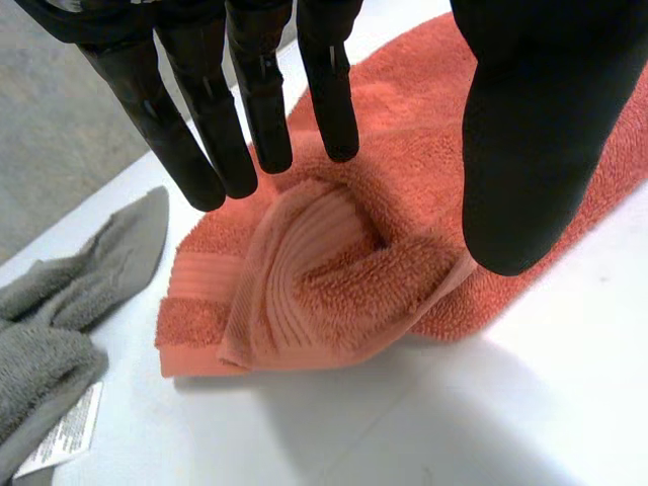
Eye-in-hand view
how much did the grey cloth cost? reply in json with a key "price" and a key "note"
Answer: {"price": null, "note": "can't tell the price from the photo"}
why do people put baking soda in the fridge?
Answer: it helps absorb bad smells.
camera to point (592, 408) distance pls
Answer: Seen from the camera, point (592, 408) lies at a depth of 5.3 inches.
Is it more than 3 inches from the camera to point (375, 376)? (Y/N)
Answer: Y
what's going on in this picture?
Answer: a black robotic hand is reaching over a crumpled orange-red towel on a white surface, with a grey cloth off to the left.
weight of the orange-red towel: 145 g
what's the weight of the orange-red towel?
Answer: 145 g
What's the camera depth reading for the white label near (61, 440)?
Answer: From where the picture was taken, the white label near (61, 440) is about 8.9 inches away.
